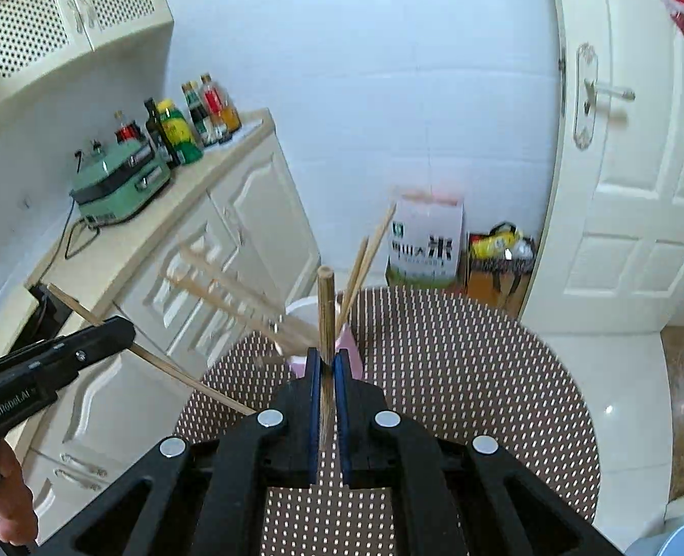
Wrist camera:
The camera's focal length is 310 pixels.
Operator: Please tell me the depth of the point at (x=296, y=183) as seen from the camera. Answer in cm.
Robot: The camera is separated from the point at (x=296, y=183) by 117.5 cm.
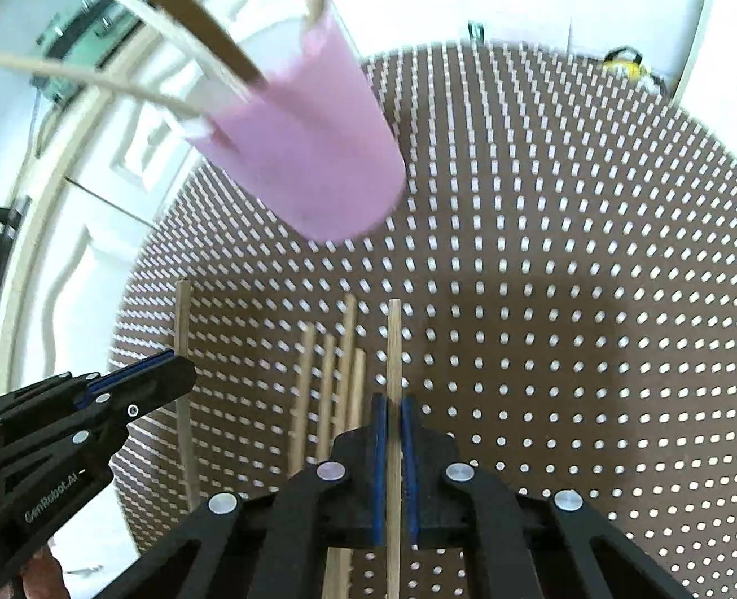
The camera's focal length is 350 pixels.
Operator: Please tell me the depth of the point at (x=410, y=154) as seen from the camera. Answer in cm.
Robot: The camera is separated from the point at (x=410, y=154) by 17.5 cm.
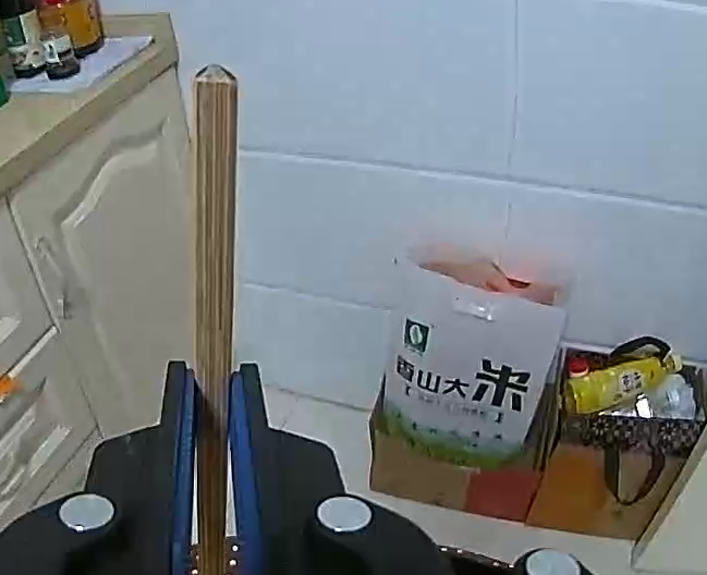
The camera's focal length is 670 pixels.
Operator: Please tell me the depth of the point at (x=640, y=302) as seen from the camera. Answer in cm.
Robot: The camera is separated from the point at (x=640, y=302) by 99.4 cm.
